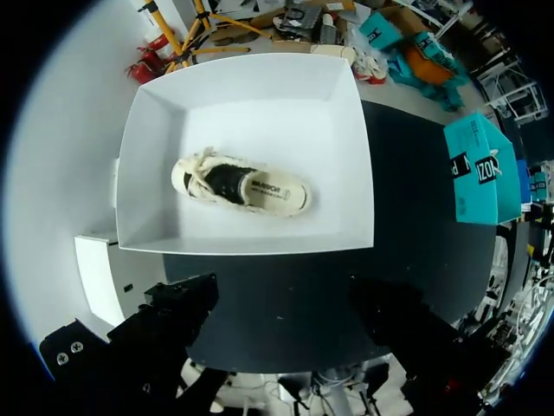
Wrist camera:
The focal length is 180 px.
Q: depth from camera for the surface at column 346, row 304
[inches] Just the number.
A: 13.7
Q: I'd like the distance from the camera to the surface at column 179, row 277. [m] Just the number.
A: 0.344
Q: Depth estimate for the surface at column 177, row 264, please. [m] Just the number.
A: 0.343
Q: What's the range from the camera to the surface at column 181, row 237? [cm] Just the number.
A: 34.2
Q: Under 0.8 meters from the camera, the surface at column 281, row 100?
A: yes
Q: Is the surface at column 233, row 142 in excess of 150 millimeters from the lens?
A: yes
